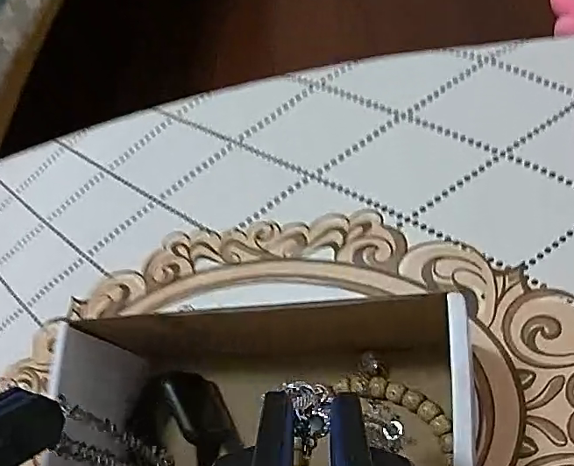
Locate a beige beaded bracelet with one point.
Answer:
(423, 405)

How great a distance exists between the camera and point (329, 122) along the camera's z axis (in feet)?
1.057

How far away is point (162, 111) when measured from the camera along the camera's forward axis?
15.16 inches

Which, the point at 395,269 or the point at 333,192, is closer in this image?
the point at 395,269

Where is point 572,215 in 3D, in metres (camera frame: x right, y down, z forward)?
(0.141, -0.011, 0.242)

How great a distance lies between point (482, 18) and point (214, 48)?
556mm

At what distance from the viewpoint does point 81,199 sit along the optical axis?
0.380 m

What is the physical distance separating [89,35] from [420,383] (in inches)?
55.33

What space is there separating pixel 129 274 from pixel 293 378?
13.4cm

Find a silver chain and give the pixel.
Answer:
(112, 451)

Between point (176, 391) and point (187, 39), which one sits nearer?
point (176, 391)

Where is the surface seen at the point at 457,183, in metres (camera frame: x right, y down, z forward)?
(0.089, -0.027, 0.273)

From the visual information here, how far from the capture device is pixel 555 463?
0.197 metres

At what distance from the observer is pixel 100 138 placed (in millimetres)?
401

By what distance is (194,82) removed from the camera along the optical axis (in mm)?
1088

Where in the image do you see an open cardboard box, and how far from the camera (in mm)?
(252, 330), 228 mm

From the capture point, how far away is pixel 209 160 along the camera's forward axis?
1.132 ft

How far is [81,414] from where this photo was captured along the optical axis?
0.231 metres

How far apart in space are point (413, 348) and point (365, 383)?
1.07 inches

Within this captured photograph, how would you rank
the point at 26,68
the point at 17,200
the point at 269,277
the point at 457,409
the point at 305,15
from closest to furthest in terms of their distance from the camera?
the point at 457,409 < the point at 269,277 < the point at 17,200 < the point at 26,68 < the point at 305,15
